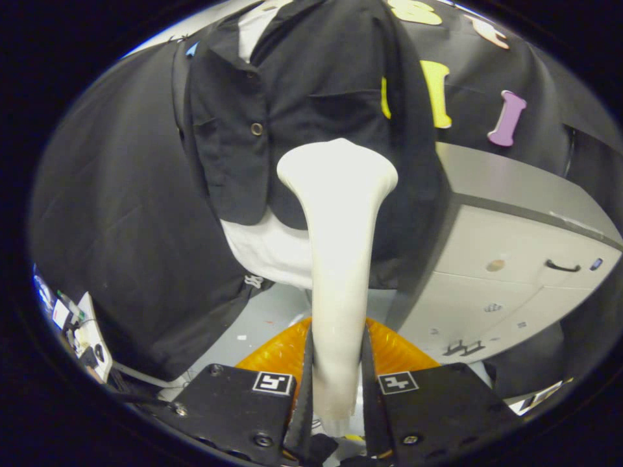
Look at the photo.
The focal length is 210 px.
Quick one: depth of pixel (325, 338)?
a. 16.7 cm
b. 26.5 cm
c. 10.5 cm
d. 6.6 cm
c. 10.5 cm
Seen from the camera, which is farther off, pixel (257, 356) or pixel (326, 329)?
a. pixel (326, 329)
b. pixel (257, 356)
a. pixel (326, 329)
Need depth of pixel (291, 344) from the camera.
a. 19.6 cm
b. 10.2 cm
b. 10.2 cm
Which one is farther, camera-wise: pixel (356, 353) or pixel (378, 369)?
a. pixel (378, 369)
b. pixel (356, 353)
b. pixel (356, 353)
